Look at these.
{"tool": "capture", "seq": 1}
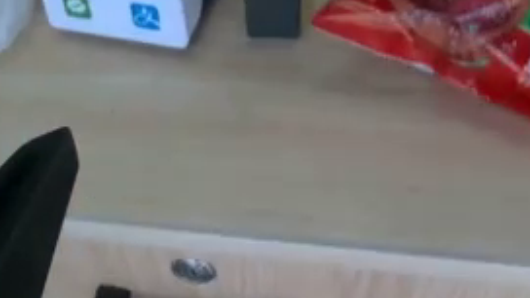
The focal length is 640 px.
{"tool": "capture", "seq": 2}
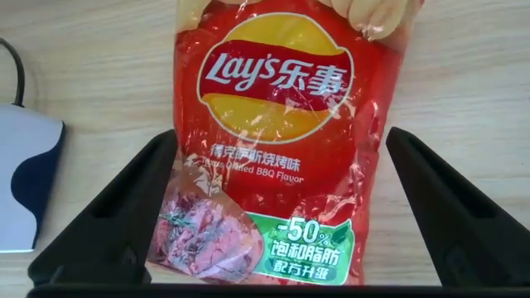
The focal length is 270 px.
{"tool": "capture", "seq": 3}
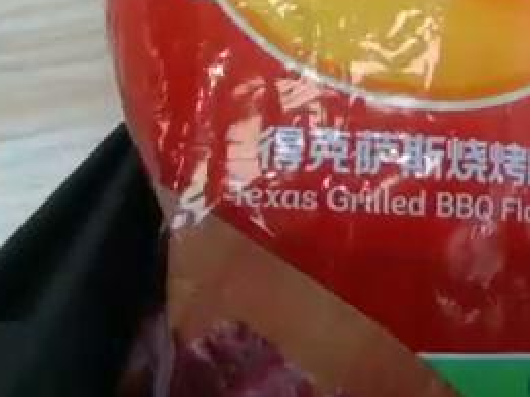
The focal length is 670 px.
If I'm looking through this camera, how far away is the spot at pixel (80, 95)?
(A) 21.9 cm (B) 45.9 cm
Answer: A
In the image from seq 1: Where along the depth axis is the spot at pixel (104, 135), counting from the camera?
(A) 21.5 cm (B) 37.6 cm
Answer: B
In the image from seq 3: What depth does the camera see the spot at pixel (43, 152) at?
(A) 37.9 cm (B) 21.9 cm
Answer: B
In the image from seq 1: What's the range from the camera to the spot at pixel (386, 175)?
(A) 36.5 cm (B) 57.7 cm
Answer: A
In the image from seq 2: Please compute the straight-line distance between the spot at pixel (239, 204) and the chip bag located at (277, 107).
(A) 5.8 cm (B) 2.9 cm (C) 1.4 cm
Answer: A
